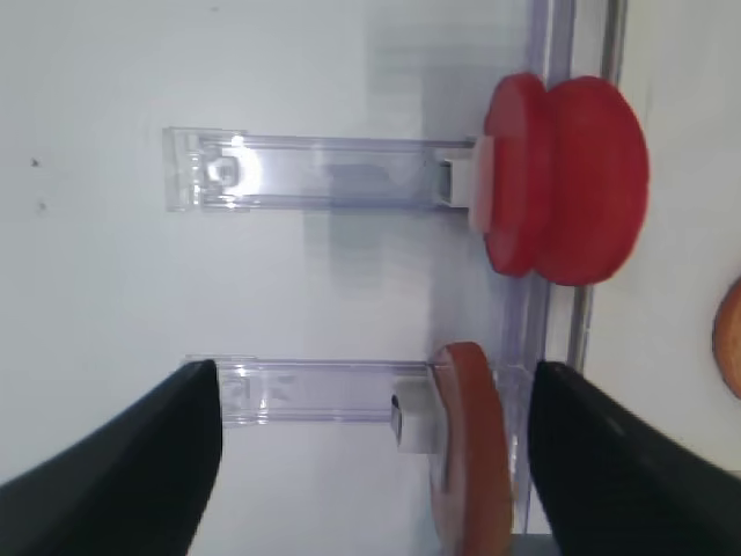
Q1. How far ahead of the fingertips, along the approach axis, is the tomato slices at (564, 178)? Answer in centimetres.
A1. ~10.2 cm

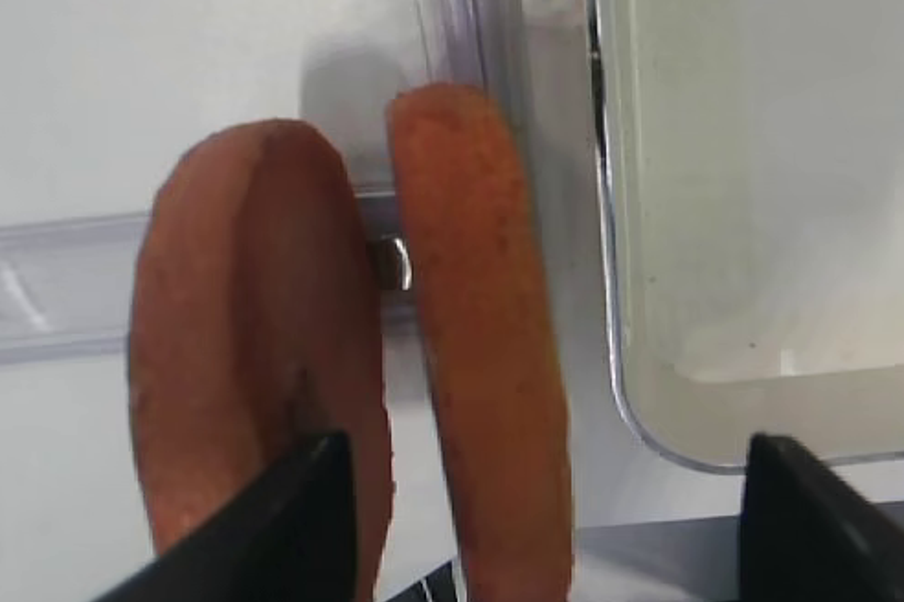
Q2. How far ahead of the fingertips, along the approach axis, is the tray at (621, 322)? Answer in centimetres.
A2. ~8.6 cm

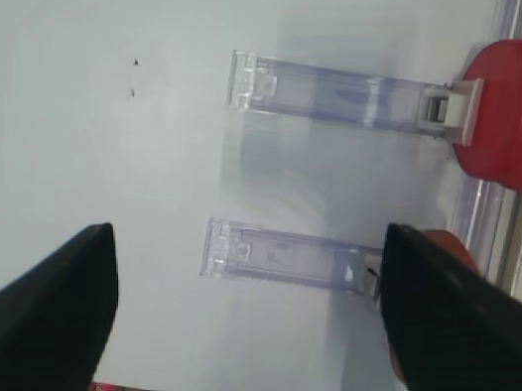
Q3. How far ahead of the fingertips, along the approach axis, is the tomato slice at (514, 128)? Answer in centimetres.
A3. ~12.6 cm

